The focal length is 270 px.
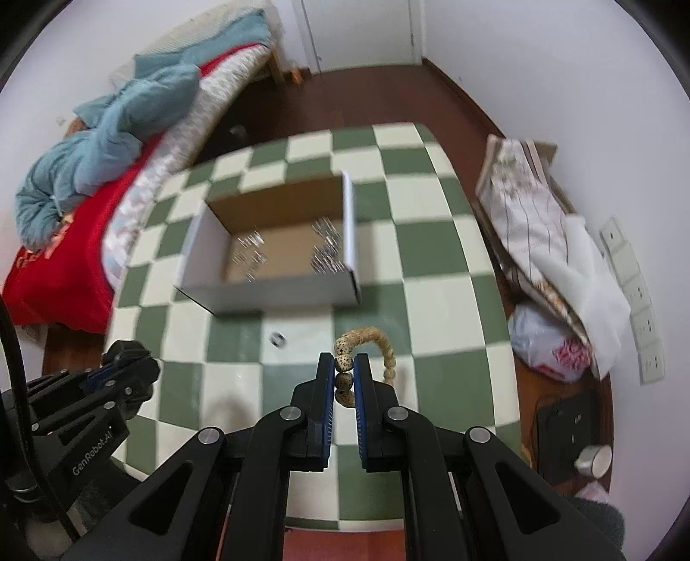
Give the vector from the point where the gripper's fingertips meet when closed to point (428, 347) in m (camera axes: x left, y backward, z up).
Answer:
(-0.081, -0.116, -0.016)

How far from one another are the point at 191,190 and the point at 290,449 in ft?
1.668

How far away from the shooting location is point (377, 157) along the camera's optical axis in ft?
1.216

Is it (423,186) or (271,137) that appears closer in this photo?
(423,186)

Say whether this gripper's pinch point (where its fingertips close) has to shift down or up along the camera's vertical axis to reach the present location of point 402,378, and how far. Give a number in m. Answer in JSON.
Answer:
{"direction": "down", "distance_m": 0.044}

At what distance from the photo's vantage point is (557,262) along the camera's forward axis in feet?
1.479

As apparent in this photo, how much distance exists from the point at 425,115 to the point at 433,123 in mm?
106

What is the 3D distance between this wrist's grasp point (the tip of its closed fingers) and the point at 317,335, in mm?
141

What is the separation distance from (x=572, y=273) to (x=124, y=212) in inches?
38.68

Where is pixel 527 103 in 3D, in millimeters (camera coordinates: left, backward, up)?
(-718, -644, 741)

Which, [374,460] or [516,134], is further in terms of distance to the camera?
[516,134]

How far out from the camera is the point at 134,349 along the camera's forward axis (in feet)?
0.469

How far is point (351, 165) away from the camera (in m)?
0.370

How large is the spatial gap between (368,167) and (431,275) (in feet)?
0.648

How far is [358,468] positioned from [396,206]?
300mm

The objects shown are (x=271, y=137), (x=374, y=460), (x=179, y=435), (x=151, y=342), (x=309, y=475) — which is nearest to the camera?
(x=374, y=460)

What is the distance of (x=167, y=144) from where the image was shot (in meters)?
0.546

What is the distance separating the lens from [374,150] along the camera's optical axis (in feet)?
1.244

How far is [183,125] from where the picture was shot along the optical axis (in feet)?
1.955

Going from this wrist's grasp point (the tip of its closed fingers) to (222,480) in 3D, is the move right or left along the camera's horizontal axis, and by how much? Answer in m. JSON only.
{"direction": "left", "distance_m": 0.034}

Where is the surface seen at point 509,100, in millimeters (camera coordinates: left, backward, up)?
(-720, -749, 832)

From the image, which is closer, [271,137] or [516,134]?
[516,134]

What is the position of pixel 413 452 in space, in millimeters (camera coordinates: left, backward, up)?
(-18, -57, -41)

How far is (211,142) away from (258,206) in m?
1.560

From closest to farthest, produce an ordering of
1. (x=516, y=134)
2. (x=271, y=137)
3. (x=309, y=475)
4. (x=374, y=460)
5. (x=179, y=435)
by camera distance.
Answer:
(x=374, y=460), (x=309, y=475), (x=179, y=435), (x=516, y=134), (x=271, y=137)

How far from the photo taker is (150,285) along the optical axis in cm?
33.7

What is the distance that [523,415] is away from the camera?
1.778ft
